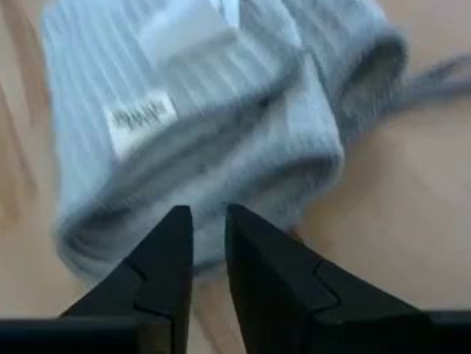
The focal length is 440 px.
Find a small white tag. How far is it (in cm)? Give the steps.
Location: (139, 118)
Edges: (111, 135), (173, 107)
Size in the image = √((173 − 111)² + (135 − 107)²) = 68 px
Real size ≈ 2.4 cm
Depth = focal length × real size / size in the image = 440 × 2.4 / 68 = 15.5 cm
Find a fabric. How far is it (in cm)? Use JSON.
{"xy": [280, 92], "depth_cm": 12.9}
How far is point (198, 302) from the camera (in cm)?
15.2
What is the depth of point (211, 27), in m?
0.158
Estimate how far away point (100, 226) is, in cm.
14.5
